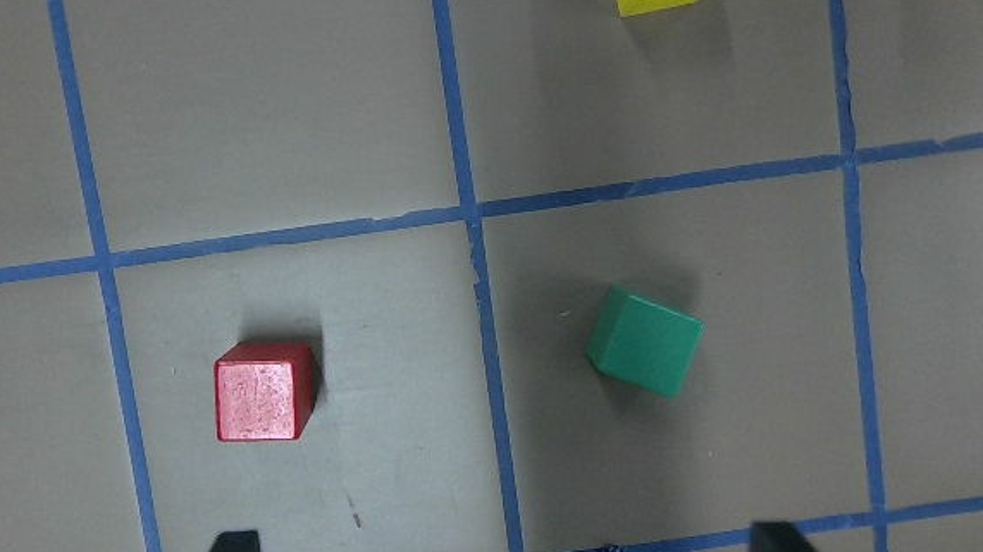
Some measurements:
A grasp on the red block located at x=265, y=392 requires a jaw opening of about 0.061 metres.
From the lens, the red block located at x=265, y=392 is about 0.474 metres away.
